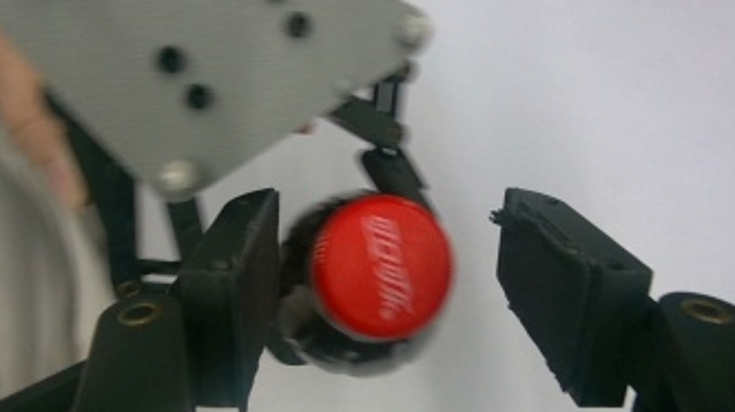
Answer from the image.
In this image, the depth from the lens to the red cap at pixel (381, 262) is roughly 9.1 cm.
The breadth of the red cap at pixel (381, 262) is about 2.6 cm.
